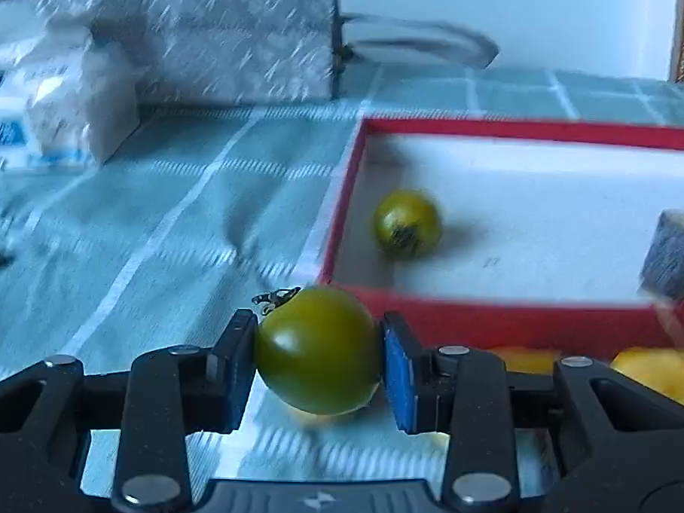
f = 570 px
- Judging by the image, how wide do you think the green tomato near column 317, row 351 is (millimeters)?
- It measures about 30 mm.
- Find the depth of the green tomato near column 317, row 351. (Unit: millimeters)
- 128 mm.
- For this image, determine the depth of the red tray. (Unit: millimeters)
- 309 mm or so.
